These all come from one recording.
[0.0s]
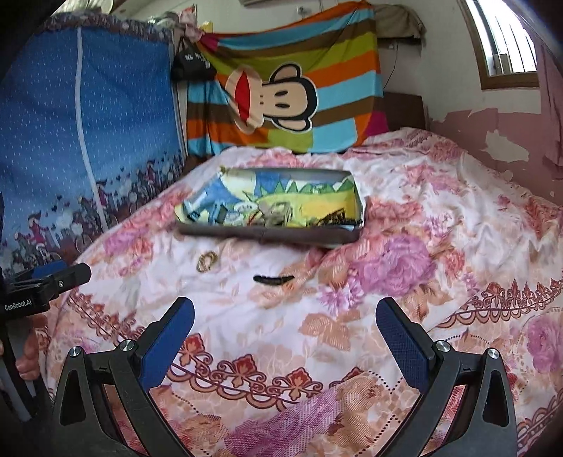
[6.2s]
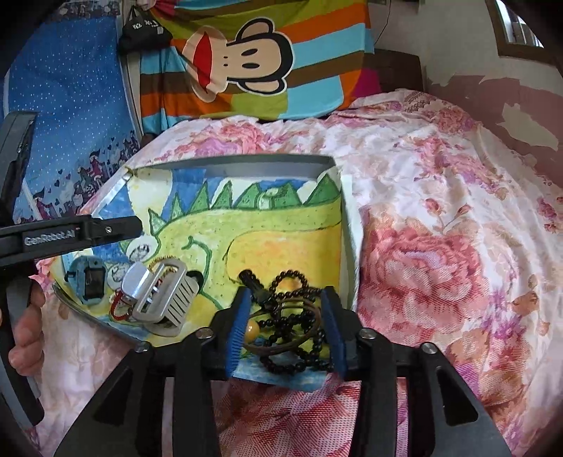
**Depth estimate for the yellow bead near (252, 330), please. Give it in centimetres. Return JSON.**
{"result_cm": 13.8}

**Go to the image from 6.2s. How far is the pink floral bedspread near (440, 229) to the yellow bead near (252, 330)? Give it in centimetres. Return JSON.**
{"result_cm": 22.4}

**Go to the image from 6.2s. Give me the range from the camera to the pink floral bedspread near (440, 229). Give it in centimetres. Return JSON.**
{"result_cm": 20.1}

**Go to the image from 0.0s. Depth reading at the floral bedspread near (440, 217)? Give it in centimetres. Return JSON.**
{"result_cm": 32.4}

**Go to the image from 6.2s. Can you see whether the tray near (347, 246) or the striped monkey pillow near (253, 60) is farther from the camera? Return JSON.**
{"result": "striped monkey pillow"}

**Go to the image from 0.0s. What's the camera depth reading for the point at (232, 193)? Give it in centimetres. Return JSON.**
{"result_cm": 50.8}

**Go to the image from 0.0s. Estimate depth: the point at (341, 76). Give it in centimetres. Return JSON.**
{"result_cm": 122.9}

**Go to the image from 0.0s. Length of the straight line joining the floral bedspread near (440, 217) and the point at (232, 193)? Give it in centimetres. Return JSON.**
{"result_cm": 45.9}

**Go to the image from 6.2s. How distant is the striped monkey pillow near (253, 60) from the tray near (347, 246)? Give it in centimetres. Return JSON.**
{"result_cm": 136.2}

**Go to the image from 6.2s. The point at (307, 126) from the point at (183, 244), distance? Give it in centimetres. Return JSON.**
{"result_cm": 56.1}

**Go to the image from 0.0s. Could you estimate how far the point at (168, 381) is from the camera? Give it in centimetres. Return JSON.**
{"result_cm": 13.3}

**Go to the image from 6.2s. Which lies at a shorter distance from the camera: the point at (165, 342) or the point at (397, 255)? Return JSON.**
{"result": "point at (165, 342)"}

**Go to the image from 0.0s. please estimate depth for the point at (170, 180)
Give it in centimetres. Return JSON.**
{"result_cm": 122.9}

